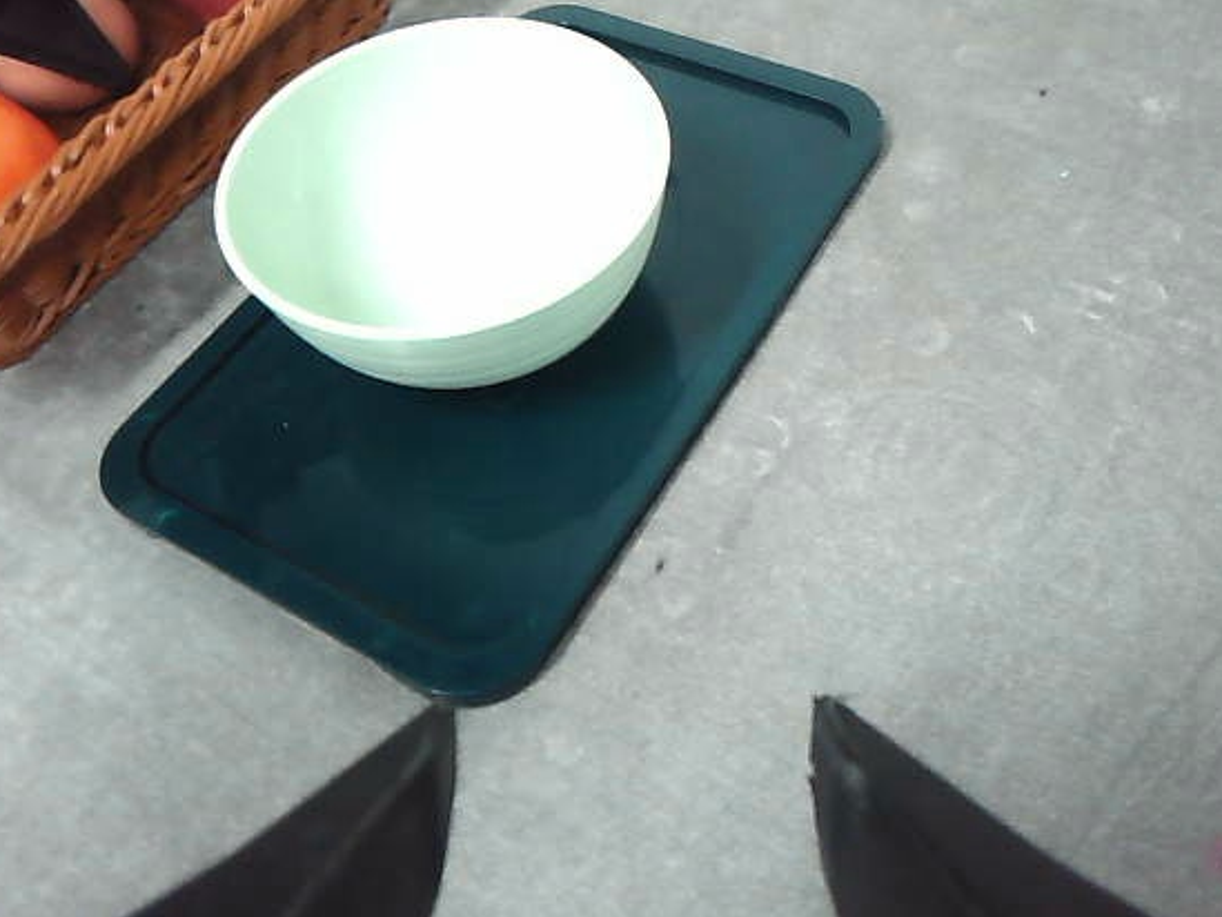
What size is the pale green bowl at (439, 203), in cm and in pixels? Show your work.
Actual size ≈ 12.7 cm
Edge pixels: (217, 202), (659, 202)
Size in pixels = 659 - 217 = 442 px
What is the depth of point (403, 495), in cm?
30.8
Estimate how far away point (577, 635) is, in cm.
28.4
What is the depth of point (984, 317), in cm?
32.9
